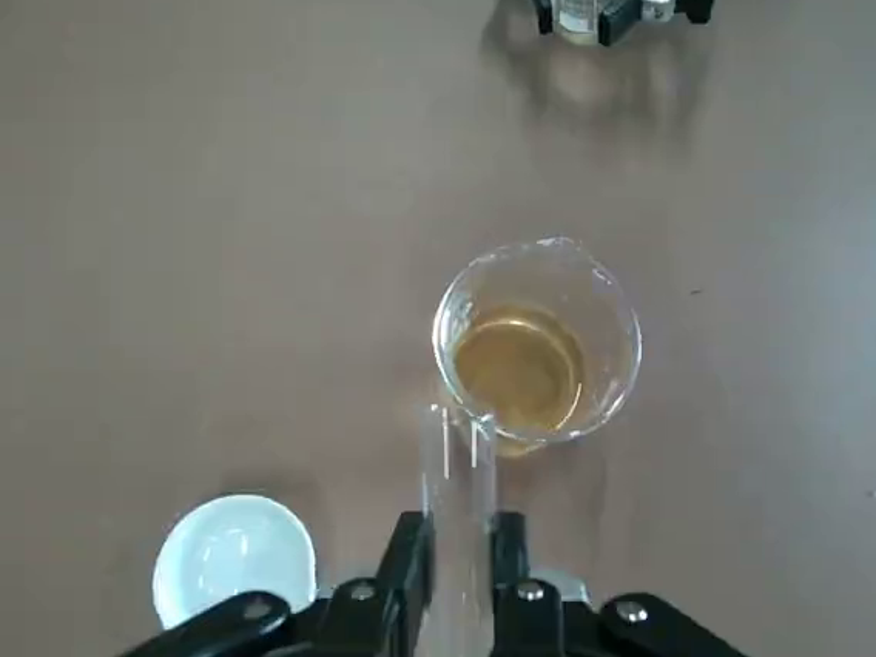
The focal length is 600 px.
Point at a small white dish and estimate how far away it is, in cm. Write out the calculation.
Pixel: (235, 557)
Endpoints: (154, 568), (311, 545)
Size in the image = √((311 − 154)² + (568 − 545)²) = 159 px
True size ≈ 6.6 cm
Distance from the camera = focal length × true size / size in the image = 600 × 6.6 / 159 = 24.9 cm
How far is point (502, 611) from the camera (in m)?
0.10
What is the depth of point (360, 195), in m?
0.34
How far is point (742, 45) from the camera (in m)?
0.40
